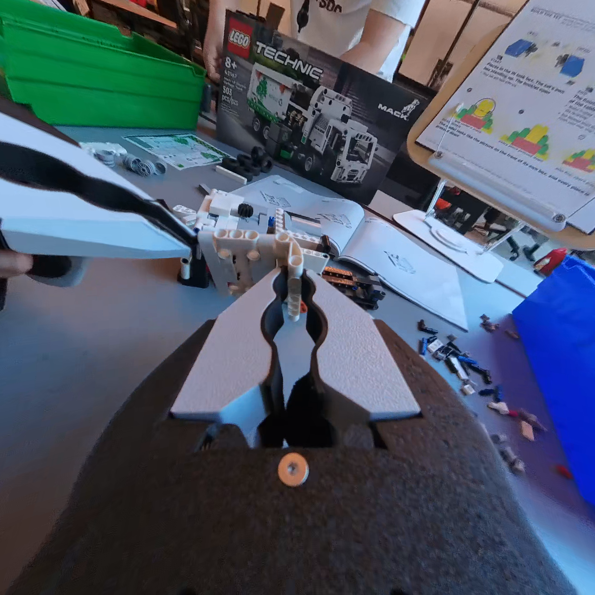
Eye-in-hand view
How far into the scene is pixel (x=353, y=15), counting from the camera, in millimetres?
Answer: 639mm
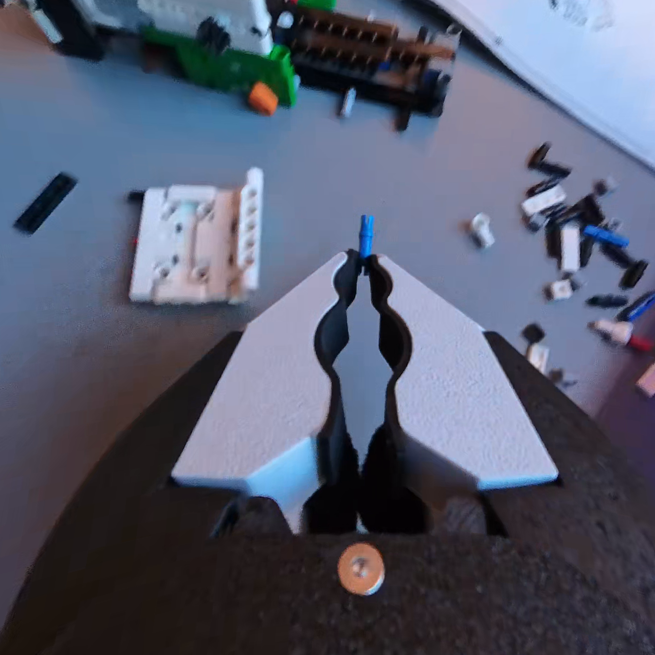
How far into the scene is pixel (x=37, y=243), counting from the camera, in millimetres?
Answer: 194mm
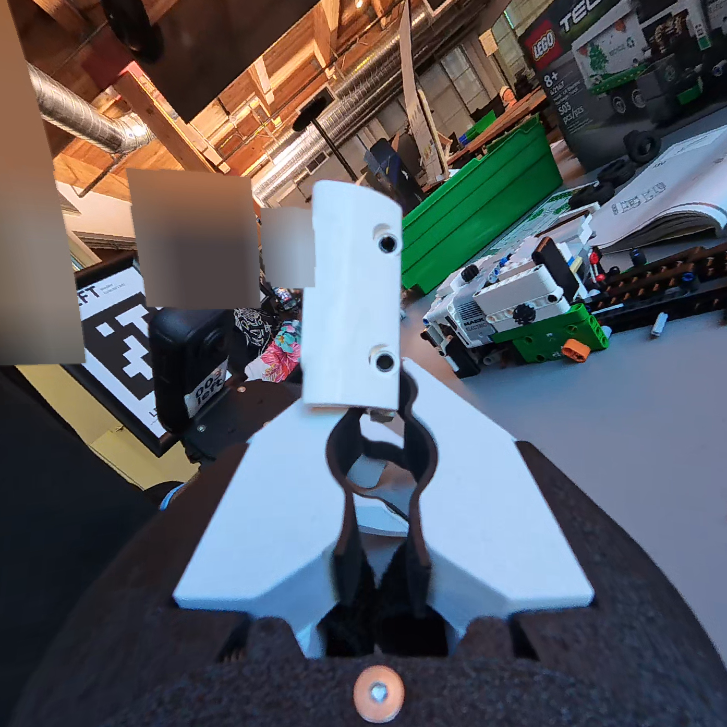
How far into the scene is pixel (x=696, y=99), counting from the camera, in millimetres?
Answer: 452mm
